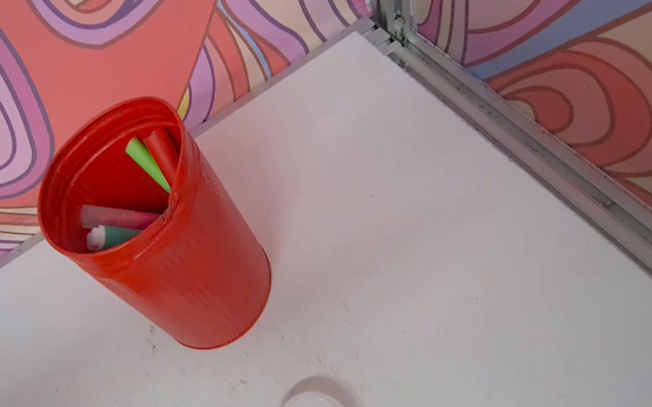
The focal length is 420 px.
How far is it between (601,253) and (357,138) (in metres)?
0.197

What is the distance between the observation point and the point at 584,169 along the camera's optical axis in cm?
40.5

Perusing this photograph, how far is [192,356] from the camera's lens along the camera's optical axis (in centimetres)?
32.2

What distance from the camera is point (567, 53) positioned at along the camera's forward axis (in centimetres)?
37.2

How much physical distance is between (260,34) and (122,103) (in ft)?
0.809

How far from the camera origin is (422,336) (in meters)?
0.303

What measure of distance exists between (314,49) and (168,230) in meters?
0.360

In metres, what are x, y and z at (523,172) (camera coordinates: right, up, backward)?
(0.143, 0.019, -0.360)

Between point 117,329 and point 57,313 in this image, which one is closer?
point 117,329

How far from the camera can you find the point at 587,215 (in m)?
0.341

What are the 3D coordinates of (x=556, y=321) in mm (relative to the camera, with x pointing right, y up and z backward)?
(140, -72, -296)

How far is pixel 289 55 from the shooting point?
1.667 feet

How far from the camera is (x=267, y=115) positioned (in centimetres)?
45.7

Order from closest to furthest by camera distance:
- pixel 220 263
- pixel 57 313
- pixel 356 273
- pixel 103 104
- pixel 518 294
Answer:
1. pixel 220 263
2. pixel 518 294
3. pixel 356 273
4. pixel 57 313
5. pixel 103 104

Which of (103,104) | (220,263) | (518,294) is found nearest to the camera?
(220,263)

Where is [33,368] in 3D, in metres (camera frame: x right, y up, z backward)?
(-0.278, -0.146, -0.342)

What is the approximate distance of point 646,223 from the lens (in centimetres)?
36.5

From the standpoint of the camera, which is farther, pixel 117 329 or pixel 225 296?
pixel 117 329

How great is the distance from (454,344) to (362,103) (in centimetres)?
23.2

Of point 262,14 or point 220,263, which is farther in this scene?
point 262,14

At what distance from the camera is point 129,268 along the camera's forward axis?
21.1cm

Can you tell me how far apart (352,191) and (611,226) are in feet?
0.585

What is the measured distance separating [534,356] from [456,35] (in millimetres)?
314
